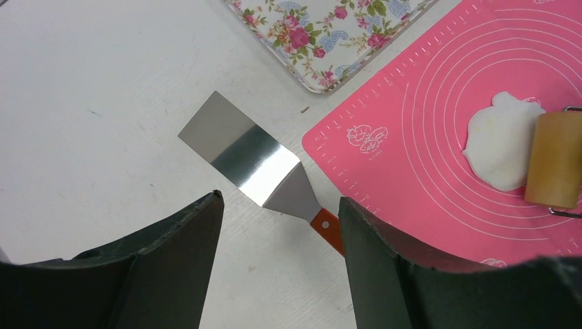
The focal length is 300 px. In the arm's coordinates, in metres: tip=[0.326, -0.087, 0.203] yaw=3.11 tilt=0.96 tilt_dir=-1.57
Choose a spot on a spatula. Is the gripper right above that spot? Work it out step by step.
Spatula: at (261, 167)
Spot straight below the gripper: (293, 195)
Gap right in the image ≈ -0.037 m
Gap up in the image ≈ 0.031 m
Image right, in the arm's axes = (cos(yaw), sin(yaw)) = (cos(3.11), sin(3.11)) = (-1.000, 0.032)
Image up, in the arm's axes = (-sin(yaw), cos(yaw)) = (-0.032, -1.000)
Move = gap right × image right + gap up × image up = -0.037 × (-1.000, 0.032) + 0.031 × (-0.032, -1.000) = (0.036, -0.032) m
Goal = tip + move = (0.326, -0.087) + (0.036, -0.032) = (0.362, -0.119) m
Distance to move = √(0.036² + (-0.032)²) = 0.048 m
Lined up (within 0.02 m)? 0.048 ≥ 0.02, so no
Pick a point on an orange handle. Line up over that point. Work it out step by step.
Orange handle: at (326, 222)
Spot straight below the gripper: (293, 195)
Gap right in the image ≈ 0.034 m
Gap up in the image ≈ -0.025 m
Image right, in the arm's axes = (cos(yaw), sin(yaw)) = (cos(3.11), sin(3.11)) = (-1.000, 0.032)
Image up, in the arm's axes = (-sin(yaw), cos(yaw)) = (-0.032, -1.000)
Move = gap right × image right + gap up × image up = 0.034 × (-1.000, 0.032) + (-0.025) × (-0.032, -1.000) = (-0.033, 0.026) m
Goal = tip + move = (0.326, -0.087) + (-0.033, 0.026) = (0.293, -0.061) m
Distance to move = √((-0.033)² + 0.026²) = 0.042 m
Lined up before the move (within 0.02 m)? 0.042 ≥ 0.02, so no
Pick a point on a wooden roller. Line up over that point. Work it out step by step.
Wooden roller: at (554, 175)
Spot straight below the gripper: (293, 195)
Gap right in the image ≈ 0.259 m
Gap up in the image ≈ 0.022 m
Image right, in the arm's axes = (cos(yaw), sin(yaw)) = (cos(3.11), sin(3.11)) = (-1.000, 0.032)
Image up, in the arm's axes = (-sin(yaw), cos(yaw)) = (-0.032, -1.000)
Move = gap right × image right + gap up × image up = 0.259 × (-1.000, 0.032) + 0.022 × (-0.032, -1.000) = (-0.260, -0.014) m
Goal = tip + move = (0.326, -0.087) + (-0.260, -0.014) = (0.066, -0.101) m
Distance to move = √((-0.260)² + (-0.014)²) = 0.260 m
Lined up before the move (within 0.02 m)? 0.260 ≥ 0.02, so no
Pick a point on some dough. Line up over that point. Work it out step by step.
Dough: at (502, 125)
Spot straight below the gripper: (293, 195)
Gap right in the image ≈ 0.235 m
Gap up in the image ≈ 0.080 m
Image right, in the arm's axes = (cos(yaw), sin(yaw)) = (cos(3.11), sin(3.11)) = (-1.000, 0.032)
Image up, in the arm's axes = (-sin(yaw), cos(yaw)) = (-0.032, -1.000)
Move = gap right × image right + gap up × image up = 0.235 × (-1.000, 0.032) + 0.080 × (-0.032, -1.000) = (-0.238, -0.072) m
Goal = tip + move = (0.326, -0.087) + (-0.238, -0.072) = (0.088, -0.159) m
Distance to move = √((-0.238)² + (-0.072)²) = 0.249 m
Lined up before the move (within 0.02 m)? 0.249 ≥ 0.02, so no
